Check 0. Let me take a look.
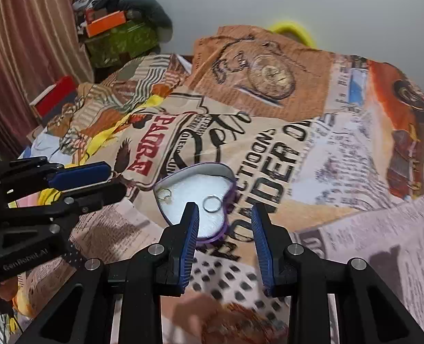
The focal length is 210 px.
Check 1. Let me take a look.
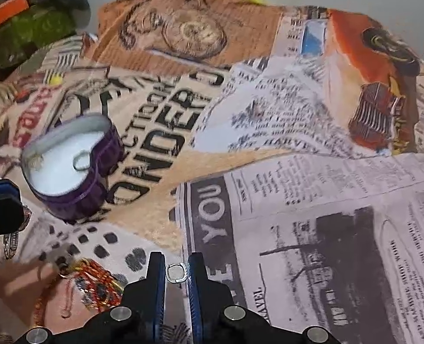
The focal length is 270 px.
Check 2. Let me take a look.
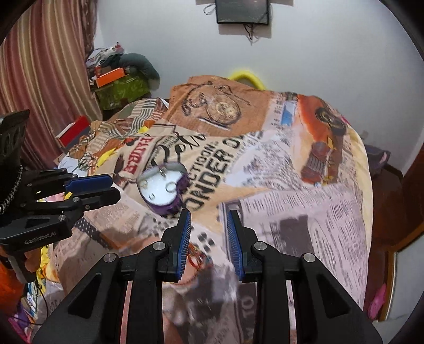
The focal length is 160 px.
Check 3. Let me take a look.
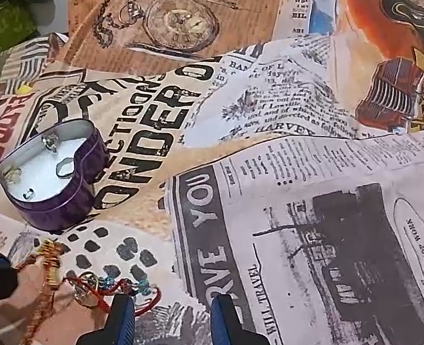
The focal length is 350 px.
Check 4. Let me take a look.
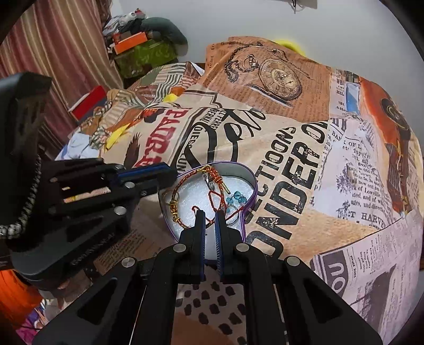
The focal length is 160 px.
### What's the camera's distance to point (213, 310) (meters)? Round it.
0.10

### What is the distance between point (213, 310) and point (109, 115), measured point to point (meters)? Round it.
0.82

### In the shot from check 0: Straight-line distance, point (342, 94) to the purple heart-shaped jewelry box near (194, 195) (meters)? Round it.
0.50

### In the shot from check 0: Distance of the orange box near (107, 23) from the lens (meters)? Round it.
1.03

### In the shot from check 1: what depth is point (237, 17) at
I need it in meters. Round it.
0.56

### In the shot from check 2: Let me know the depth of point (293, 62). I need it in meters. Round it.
0.91

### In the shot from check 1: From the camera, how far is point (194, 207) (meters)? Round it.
0.16

